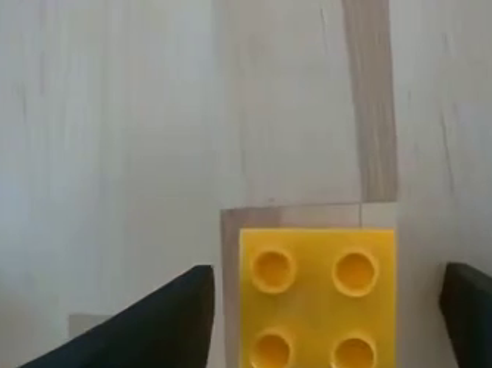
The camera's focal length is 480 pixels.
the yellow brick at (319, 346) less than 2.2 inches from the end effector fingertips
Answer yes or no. Yes.
